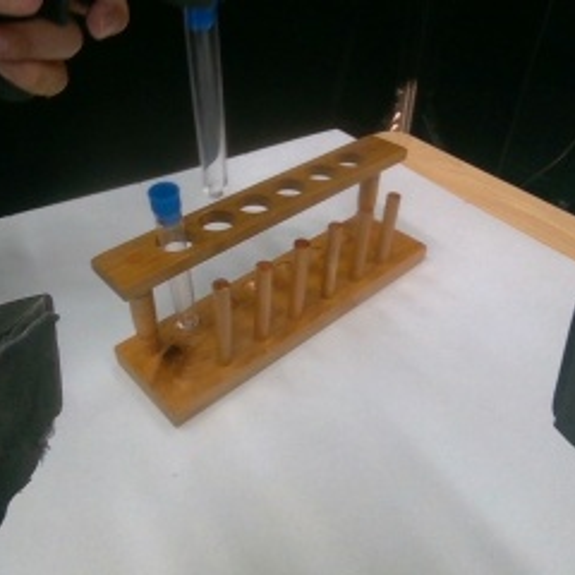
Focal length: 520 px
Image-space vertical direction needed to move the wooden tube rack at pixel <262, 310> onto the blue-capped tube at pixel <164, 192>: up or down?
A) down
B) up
B) up

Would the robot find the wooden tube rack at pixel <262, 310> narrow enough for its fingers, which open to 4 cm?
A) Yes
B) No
B) No

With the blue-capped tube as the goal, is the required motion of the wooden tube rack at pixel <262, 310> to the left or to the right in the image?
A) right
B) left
B) left

